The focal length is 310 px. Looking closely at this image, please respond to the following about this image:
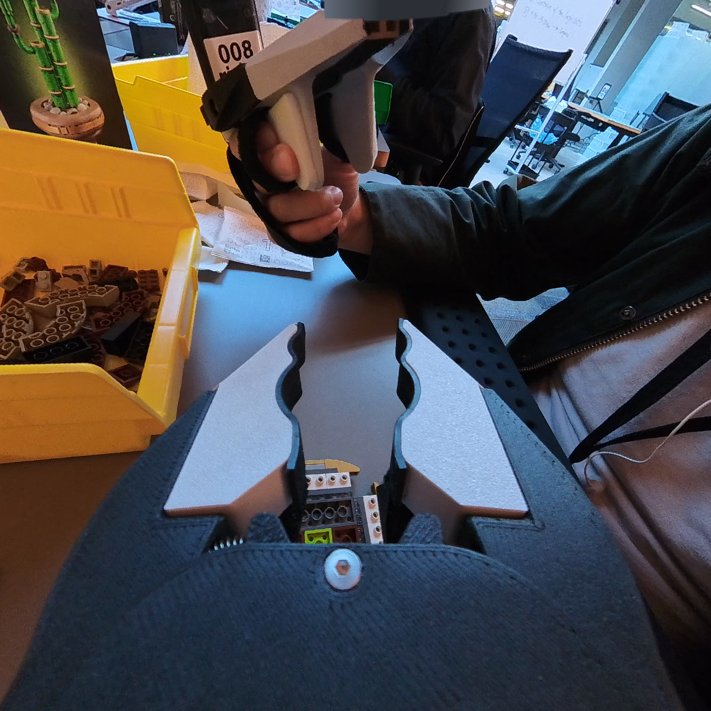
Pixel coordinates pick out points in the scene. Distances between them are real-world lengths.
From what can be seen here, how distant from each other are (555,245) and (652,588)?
1.034 feet

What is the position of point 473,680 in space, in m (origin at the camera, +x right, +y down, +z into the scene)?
(0.015, 0.041, 0.040)

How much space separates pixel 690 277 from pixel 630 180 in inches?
4.15

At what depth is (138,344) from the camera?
22.5 centimetres

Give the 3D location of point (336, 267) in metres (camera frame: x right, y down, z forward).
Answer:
(-0.026, -0.111, 0.388)

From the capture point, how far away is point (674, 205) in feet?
0.88

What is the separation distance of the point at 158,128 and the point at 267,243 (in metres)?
0.21

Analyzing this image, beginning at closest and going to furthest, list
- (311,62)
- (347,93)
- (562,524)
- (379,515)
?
(562,524), (311,62), (347,93), (379,515)

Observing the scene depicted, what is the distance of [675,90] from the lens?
405.9cm

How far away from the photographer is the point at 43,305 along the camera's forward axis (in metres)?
0.22

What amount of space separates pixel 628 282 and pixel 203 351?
15.01 inches

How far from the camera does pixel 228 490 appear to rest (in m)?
0.07

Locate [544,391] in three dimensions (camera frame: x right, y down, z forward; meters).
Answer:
(0.220, 0.041, 0.370)

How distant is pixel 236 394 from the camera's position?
0.299ft

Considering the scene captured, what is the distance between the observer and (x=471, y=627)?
1.76 inches

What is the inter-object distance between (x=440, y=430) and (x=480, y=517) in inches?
0.86

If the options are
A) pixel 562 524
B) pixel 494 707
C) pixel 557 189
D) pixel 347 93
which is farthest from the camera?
pixel 557 189

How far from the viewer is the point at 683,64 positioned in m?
4.00

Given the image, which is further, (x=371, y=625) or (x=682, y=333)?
(x=682, y=333)

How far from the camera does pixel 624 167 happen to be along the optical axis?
0.29m

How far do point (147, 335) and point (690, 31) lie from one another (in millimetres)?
7089

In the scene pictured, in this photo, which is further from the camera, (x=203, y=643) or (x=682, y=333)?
(x=682, y=333)

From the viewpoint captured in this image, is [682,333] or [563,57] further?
[563,57]
